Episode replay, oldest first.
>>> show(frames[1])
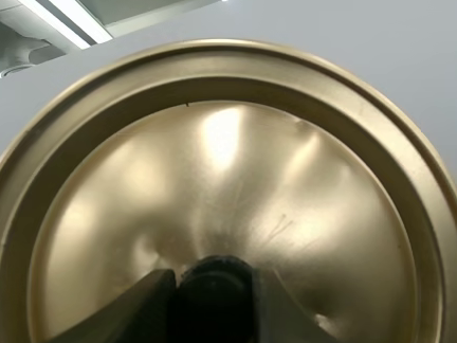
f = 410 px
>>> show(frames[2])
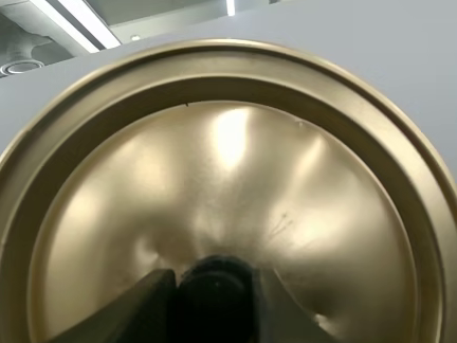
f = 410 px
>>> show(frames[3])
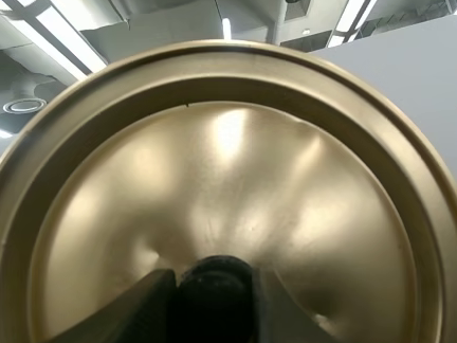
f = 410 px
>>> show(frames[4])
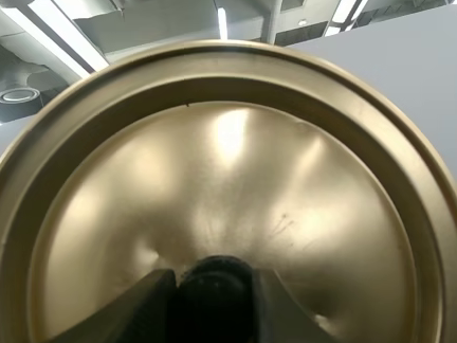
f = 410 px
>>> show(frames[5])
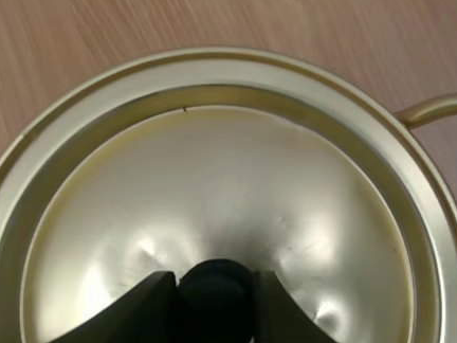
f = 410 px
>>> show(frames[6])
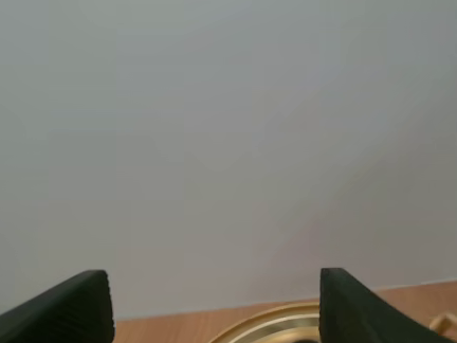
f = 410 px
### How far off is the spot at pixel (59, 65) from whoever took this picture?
About 0.388 meters.

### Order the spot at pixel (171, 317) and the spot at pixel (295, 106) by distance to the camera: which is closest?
The spot at pixel (295, 106).

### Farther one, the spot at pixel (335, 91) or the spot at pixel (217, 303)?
The spot at pixel (217, 303).

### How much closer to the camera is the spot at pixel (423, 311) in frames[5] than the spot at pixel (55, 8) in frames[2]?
2.525 meters.

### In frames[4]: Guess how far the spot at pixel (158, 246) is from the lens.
About 0.153 meters.

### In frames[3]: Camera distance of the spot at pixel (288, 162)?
About 0.155 meters.

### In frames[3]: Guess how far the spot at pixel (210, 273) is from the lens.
About 0.118 meters.

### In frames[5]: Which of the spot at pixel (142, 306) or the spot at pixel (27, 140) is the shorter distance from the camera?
The spot at pixel (142, 306).

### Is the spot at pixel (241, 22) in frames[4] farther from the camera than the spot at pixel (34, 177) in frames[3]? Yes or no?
Yes.

